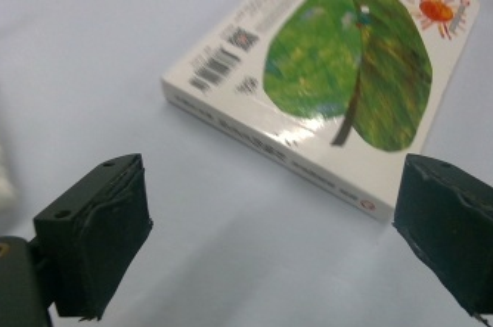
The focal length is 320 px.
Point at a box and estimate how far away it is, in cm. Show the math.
Location: (313, 77)
Endpoints: (225, 20), (434, 113)
Size in the image = √((434 − 225)² + (113 − 20)²) = 229 px
True size ≈ 12.7 cm
Distance = focal length × true size / size in the image = 320 × 12.7 / 229 = 17.7 cm
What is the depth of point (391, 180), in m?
0.15
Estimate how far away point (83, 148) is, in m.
0.16
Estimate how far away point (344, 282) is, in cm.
14.0
